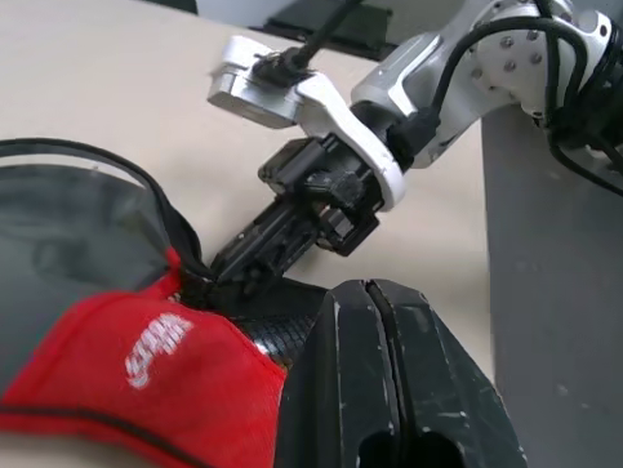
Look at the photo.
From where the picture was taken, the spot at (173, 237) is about 12 inches away.
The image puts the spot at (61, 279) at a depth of 10 inches.
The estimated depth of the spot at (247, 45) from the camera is 9 inches.
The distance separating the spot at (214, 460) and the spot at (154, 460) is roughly 1 inch.
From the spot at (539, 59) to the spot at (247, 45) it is 6 inches.
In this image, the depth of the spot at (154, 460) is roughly 8 inches.
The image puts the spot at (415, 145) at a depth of 10 inches.
